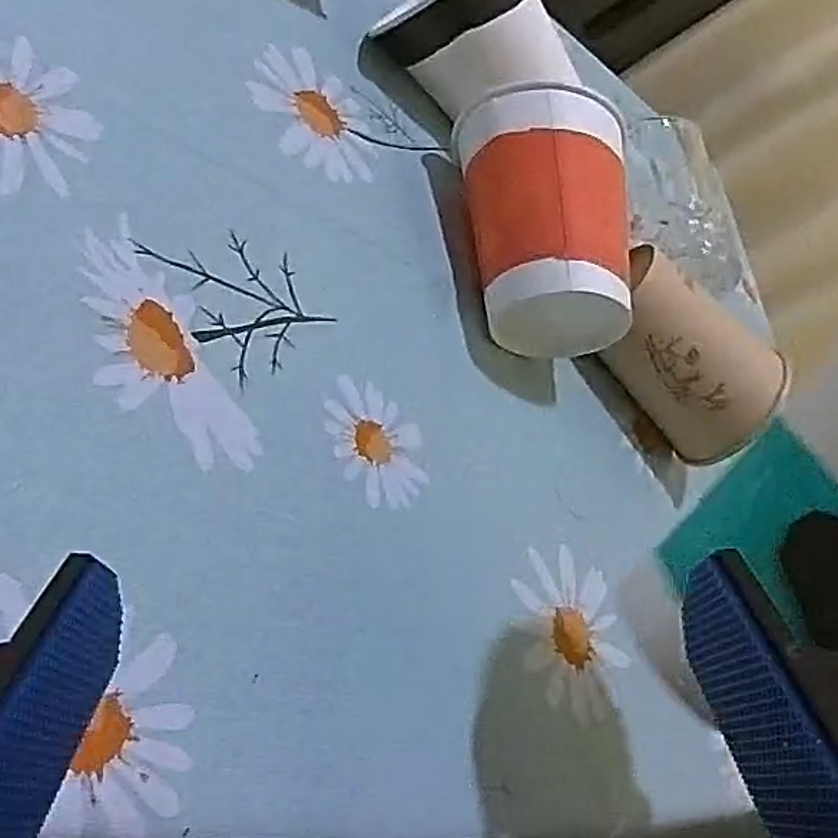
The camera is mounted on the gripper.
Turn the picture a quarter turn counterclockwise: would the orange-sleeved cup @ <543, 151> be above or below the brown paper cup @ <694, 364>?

below

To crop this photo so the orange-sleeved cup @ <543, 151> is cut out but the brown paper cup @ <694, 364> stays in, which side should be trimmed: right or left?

left

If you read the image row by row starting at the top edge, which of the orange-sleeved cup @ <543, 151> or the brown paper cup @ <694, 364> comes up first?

the orange-sleeved cup

